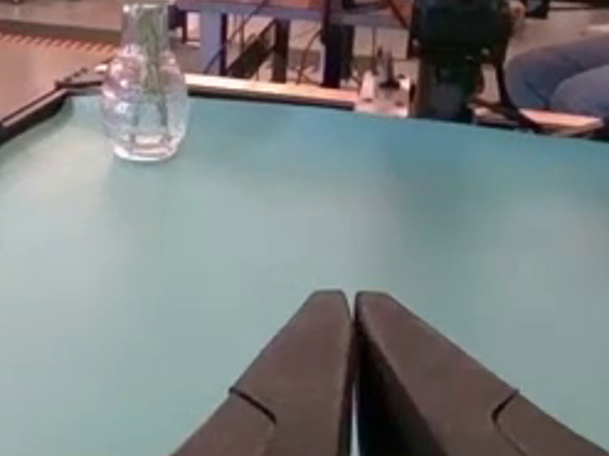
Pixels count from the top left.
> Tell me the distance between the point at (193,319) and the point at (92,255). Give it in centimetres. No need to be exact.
~10 cm.
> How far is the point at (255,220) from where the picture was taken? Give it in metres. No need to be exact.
~0.56 m.
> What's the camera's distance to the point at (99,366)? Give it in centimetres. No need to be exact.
~40 cm.
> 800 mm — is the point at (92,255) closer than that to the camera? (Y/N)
Y.
